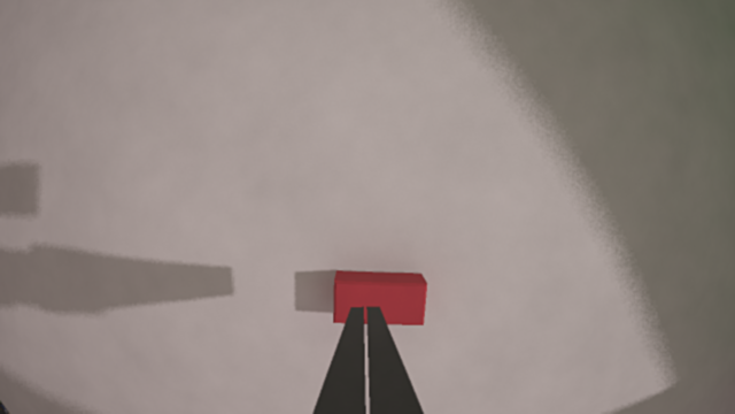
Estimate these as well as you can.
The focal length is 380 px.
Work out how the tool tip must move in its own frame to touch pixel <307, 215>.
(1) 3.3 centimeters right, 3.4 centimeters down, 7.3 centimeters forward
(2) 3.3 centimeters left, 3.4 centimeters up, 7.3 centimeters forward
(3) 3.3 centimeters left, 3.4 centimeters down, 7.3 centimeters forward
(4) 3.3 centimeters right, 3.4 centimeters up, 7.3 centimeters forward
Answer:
2
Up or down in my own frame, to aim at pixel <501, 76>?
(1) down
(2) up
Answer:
2
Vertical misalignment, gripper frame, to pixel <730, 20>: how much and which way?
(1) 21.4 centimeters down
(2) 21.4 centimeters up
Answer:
2
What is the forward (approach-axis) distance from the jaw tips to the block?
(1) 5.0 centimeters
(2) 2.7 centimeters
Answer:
1
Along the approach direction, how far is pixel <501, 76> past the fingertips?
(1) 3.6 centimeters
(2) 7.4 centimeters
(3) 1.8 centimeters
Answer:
2
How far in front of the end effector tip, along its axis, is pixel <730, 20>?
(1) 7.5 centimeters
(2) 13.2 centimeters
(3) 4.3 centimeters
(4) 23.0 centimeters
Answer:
1
